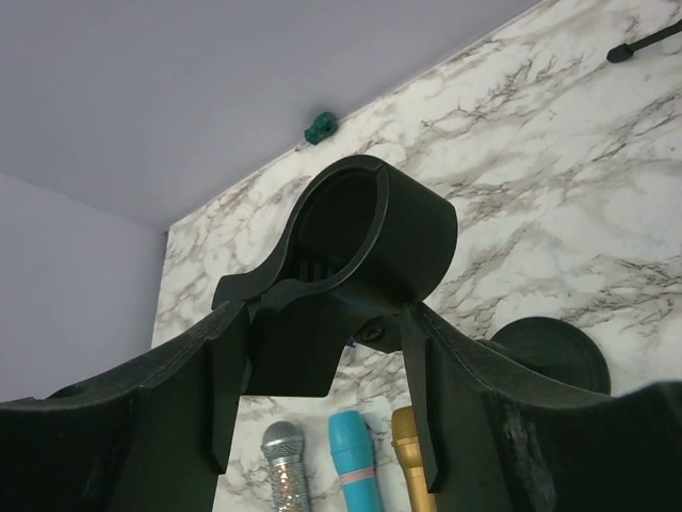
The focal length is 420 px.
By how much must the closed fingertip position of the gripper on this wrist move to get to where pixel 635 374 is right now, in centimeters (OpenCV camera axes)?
(24.4, 7.5, 18.8)

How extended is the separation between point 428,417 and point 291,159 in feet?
2.22

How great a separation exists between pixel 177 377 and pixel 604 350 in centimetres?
37.8

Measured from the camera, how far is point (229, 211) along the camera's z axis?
811 millimetres

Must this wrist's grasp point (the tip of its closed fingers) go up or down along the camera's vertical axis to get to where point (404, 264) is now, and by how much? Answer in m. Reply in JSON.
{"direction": "up", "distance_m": 0.018}

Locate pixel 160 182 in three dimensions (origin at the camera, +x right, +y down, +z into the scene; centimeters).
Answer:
(-36.6, -15.0, 83.0)

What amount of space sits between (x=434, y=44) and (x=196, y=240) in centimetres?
57.6

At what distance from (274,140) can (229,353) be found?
0.67 meters

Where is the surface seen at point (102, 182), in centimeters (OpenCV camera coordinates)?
(-47.6, -14.9, 82.0)

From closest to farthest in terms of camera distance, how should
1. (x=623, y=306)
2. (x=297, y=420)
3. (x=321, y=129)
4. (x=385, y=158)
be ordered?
(x=623, y=306)
(x=297, y=420)
(x=385, y=158)
(x=321, y=129)

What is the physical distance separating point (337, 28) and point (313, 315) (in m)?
0.52

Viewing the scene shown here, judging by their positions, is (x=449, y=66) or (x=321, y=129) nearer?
(x=449, y=66)

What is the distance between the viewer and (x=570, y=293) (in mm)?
387

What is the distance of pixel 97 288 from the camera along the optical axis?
0.84 meters

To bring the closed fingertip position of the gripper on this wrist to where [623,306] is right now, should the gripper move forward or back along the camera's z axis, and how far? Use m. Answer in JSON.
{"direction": "forward", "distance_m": 0.208}

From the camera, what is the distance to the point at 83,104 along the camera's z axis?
641mm

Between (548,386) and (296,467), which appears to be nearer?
(548,386)

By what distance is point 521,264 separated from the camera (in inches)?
16.70

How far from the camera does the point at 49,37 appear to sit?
540mm

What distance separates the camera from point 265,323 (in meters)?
0.14

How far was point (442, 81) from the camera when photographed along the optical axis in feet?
1.87

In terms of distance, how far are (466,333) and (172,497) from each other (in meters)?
0.39

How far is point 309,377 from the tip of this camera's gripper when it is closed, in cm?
2.5

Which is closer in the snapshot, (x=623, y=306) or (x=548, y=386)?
(x=548, y=386)

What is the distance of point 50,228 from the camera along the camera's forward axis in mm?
807

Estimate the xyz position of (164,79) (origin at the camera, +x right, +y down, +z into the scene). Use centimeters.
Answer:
(-26.2, -26.1, 60.6)

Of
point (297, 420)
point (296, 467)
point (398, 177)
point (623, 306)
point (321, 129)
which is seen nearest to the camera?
point (398, 177)
